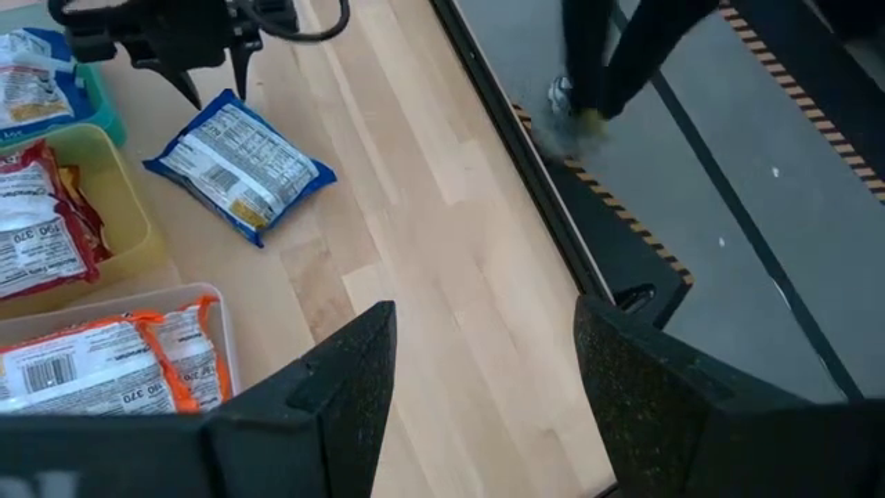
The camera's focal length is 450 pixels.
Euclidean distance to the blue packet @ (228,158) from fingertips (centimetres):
40.8
